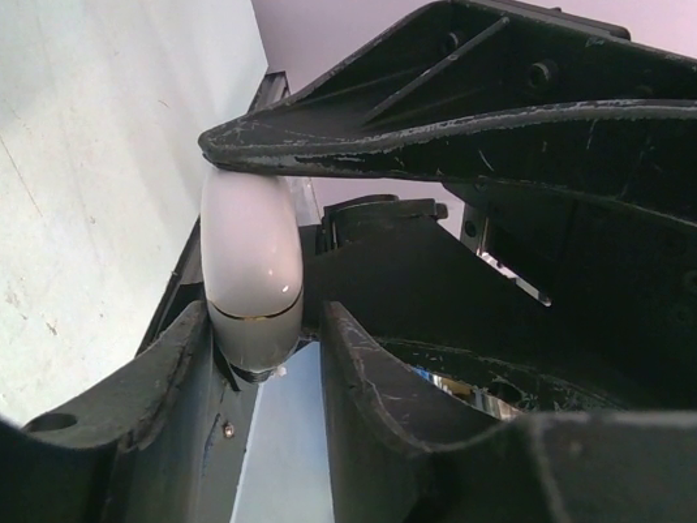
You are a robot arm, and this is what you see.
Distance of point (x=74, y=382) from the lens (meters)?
0.229 meters

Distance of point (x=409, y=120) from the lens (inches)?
5.3 inches

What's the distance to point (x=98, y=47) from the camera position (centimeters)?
26.9 centimeters

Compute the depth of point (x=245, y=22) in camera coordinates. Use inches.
21.0 inches

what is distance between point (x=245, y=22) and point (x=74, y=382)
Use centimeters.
41.8 centimeters

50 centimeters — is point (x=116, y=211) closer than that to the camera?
yes

